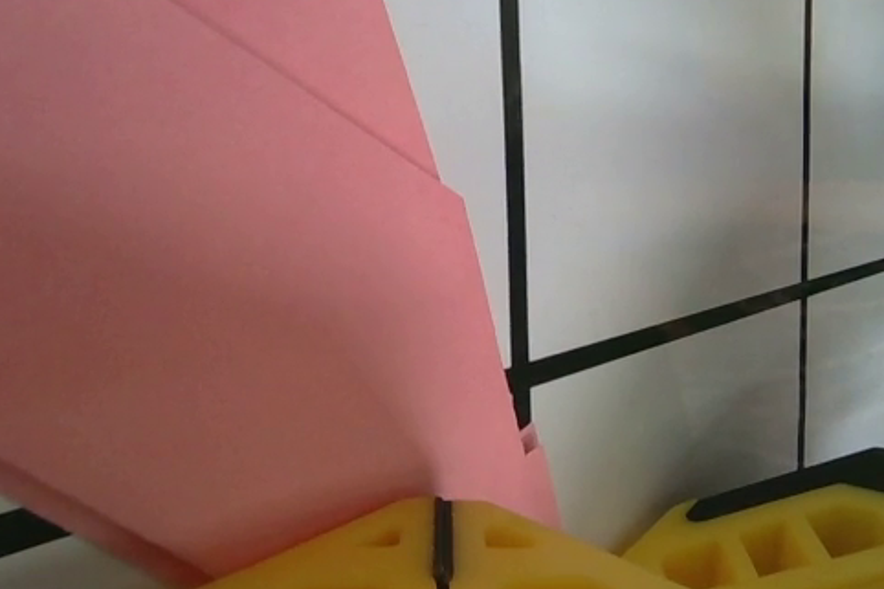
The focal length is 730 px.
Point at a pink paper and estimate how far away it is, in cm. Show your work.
Location: (156, 298)
Edges: (4, 487), (269, 66)
Span in the image = √((269 − 4)² + (487 − 66)²) = 497 px
Physical span ≈ 4.8 cm
Depth = focal length × physical span / span in the image = 730 × 4.8 / 497 = 7.1 cm
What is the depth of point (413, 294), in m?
0.09
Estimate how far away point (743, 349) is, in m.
0.15
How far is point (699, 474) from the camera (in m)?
0.14
